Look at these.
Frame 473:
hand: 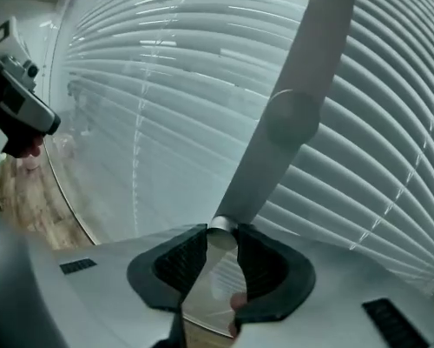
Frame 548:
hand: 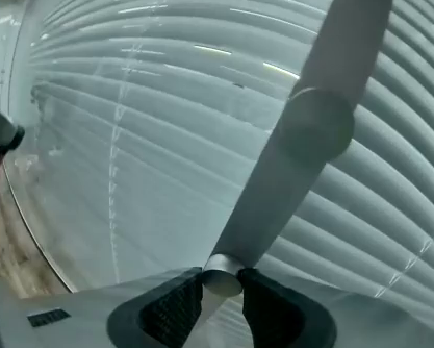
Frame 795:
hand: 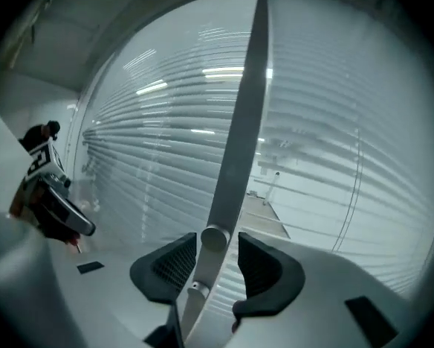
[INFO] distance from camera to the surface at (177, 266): 0.06 meters
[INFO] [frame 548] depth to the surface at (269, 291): 0.07 meters
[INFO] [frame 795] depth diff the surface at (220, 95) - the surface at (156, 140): -0.04 meters
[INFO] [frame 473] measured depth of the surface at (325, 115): 0.09 meters
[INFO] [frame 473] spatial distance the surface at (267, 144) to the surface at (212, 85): 0.09 meters
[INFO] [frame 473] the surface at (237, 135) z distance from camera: 0.12 meters
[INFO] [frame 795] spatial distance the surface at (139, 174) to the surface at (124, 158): 0.09 meters
